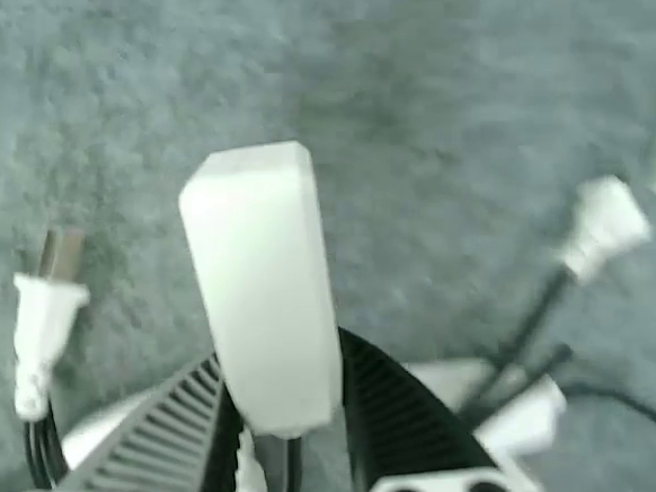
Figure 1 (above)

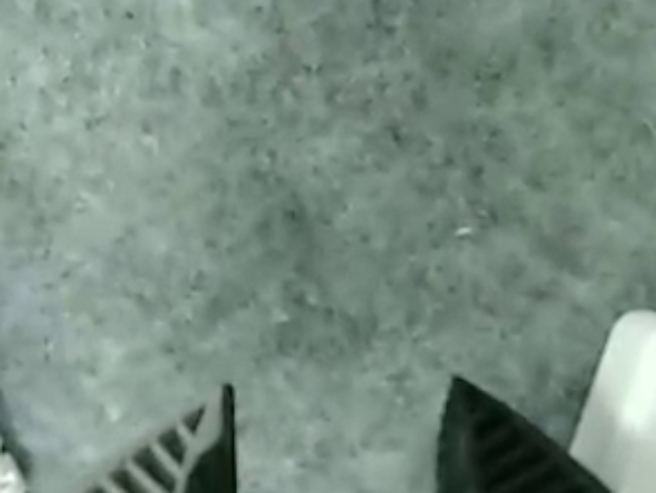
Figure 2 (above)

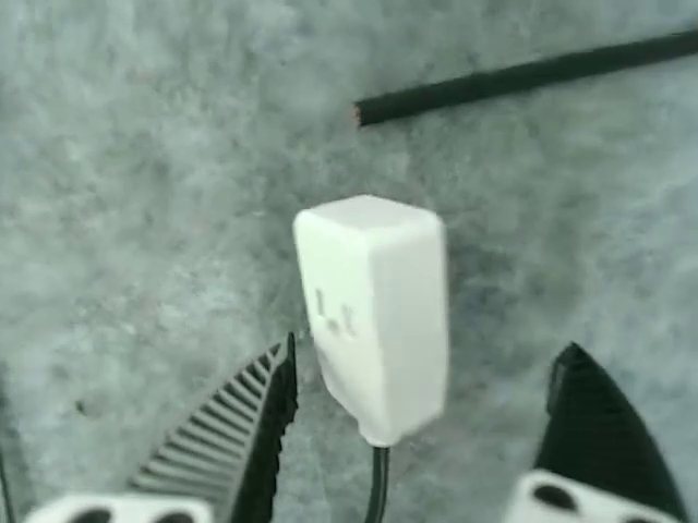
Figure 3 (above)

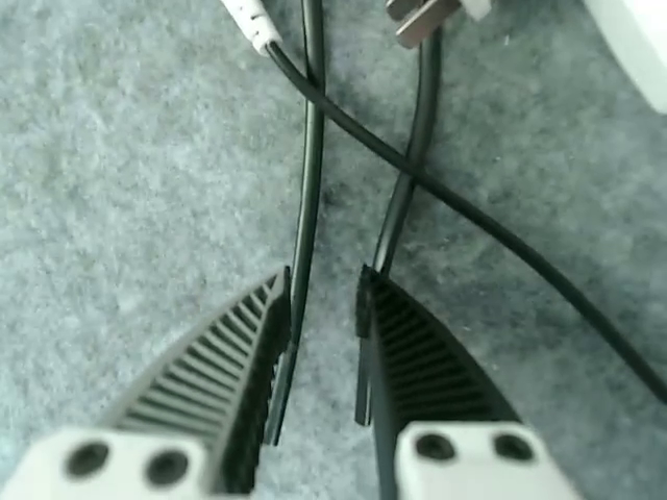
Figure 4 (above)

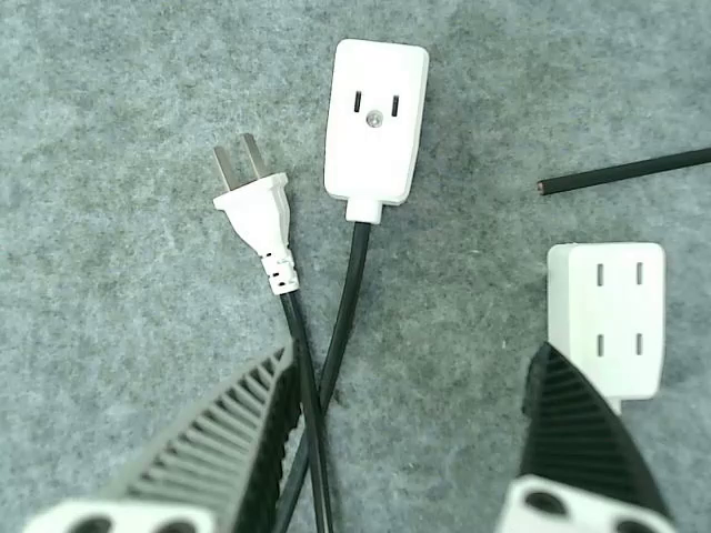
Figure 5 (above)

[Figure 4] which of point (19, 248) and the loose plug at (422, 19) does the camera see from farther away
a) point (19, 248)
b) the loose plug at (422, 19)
a) point (19, 248)
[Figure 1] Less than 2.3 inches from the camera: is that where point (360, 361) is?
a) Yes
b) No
b) No
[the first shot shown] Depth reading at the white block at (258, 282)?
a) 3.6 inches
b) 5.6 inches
a) 3.6 inches
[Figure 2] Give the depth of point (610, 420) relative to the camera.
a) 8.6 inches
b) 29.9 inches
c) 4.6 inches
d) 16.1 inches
c) 4.6 inches
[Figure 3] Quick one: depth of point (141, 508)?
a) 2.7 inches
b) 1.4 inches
a) 2.7 inches
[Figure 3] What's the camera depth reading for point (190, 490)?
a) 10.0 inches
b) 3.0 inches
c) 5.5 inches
b) 3.0 inches
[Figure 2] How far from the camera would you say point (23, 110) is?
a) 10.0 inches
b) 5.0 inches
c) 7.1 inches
b) 5.0 inches
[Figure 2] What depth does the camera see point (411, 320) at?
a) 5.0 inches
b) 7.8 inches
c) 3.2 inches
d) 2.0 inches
a) 5.0 inches
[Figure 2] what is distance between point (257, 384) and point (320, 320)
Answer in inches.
0.5 inches.
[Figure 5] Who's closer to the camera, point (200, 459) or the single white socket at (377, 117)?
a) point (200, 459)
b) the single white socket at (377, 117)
a) point (200, 459)
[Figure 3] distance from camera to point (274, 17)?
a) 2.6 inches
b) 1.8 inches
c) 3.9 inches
c) 3.9 inches
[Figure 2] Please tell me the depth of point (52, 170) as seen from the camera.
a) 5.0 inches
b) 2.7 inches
a) 5.0 inches
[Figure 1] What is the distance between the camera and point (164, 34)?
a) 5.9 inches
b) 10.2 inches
a) 5.9 inches
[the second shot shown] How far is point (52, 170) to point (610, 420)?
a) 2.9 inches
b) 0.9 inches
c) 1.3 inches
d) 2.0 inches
a) 2.9 inches
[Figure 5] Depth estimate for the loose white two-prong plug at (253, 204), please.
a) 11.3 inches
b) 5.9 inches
b) 5.9 inches
